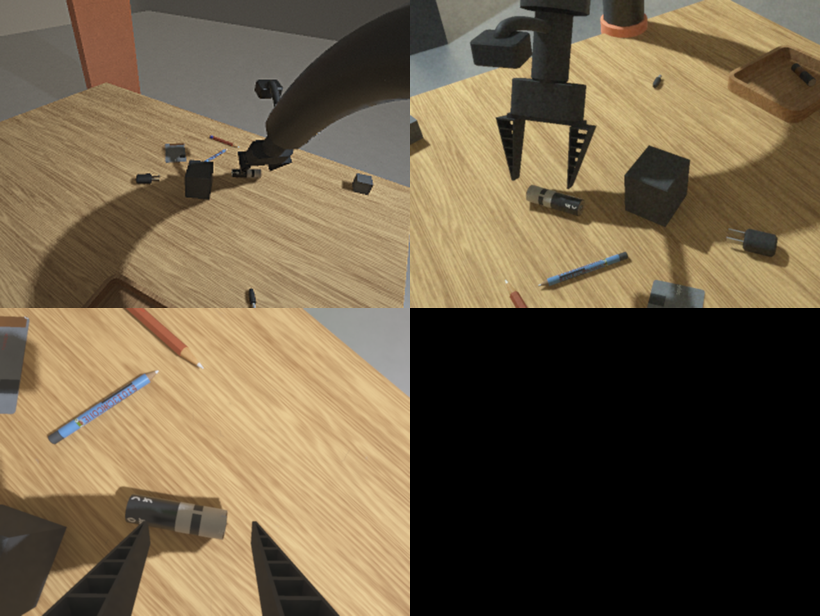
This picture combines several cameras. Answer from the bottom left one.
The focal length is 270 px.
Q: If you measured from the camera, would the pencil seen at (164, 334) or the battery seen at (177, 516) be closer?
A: battery
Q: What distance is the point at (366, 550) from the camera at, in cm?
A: 20
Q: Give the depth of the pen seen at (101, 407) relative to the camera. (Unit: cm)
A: 21
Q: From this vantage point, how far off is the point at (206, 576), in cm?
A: 20
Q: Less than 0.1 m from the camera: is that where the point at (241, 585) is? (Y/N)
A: N
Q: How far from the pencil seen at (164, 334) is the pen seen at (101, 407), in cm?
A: 8
